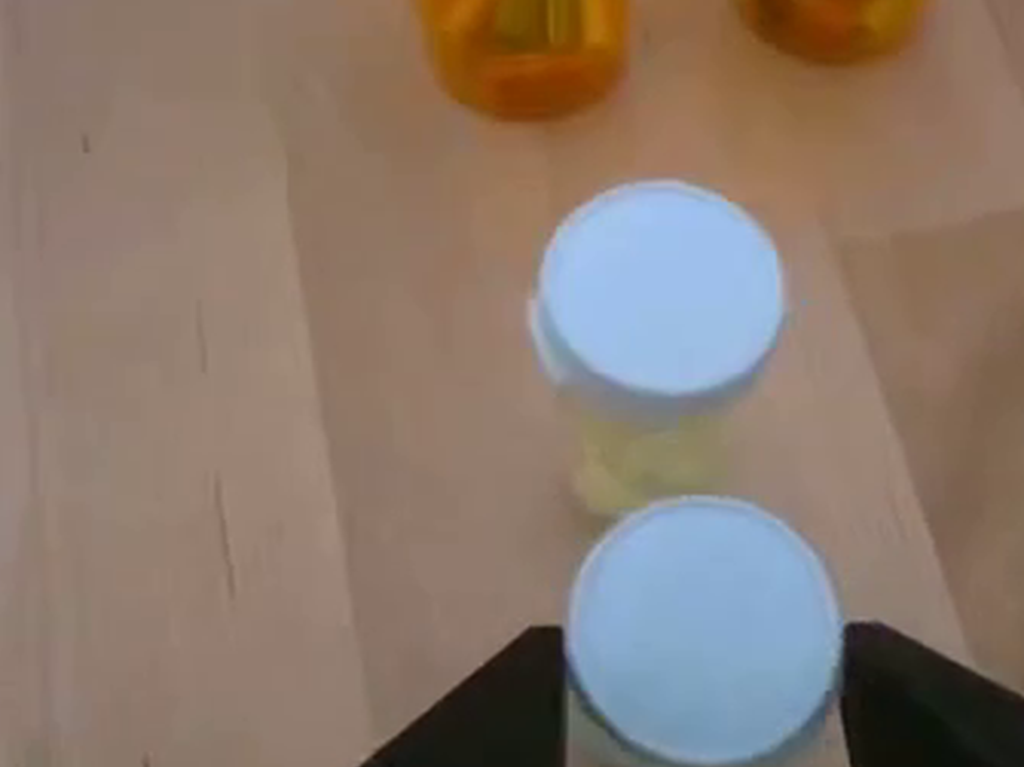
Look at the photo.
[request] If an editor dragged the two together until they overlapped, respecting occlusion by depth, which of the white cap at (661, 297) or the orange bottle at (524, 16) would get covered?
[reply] the orange bottle
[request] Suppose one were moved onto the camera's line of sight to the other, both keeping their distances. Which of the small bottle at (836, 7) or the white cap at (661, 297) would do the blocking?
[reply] the white cap
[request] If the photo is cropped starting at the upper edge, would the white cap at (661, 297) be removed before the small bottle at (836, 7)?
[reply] no
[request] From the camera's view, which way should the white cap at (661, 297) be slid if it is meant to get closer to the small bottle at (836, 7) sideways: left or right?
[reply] right
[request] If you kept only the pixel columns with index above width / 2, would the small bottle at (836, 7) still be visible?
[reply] yes
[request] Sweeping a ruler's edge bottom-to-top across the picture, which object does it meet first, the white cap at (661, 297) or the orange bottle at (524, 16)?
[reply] the white cap
